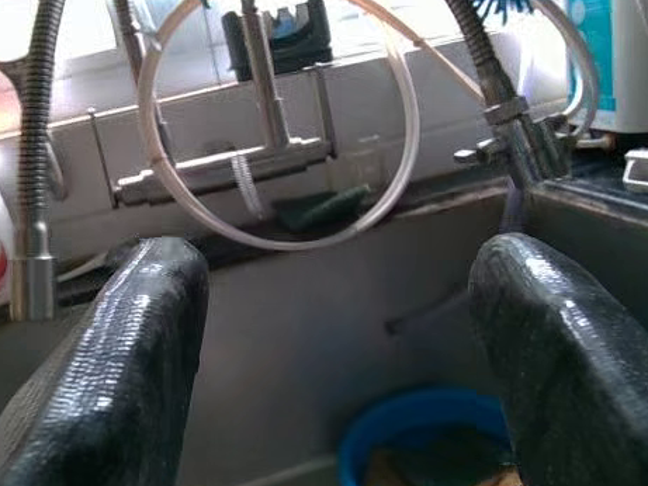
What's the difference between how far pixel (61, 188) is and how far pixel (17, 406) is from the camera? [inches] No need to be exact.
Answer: 16 inches.
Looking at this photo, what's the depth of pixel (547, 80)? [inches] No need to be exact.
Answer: 20 inches.
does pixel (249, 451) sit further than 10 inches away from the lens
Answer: Yep.
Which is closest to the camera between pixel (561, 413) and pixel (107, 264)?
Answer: Pixel (561, 413).
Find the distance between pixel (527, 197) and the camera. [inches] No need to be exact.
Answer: 19 inches.
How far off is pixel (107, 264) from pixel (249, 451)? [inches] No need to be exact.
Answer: 8 inches.
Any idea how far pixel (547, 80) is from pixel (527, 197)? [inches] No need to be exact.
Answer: 5 inches.
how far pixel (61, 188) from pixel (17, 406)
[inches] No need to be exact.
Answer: 18 inches.
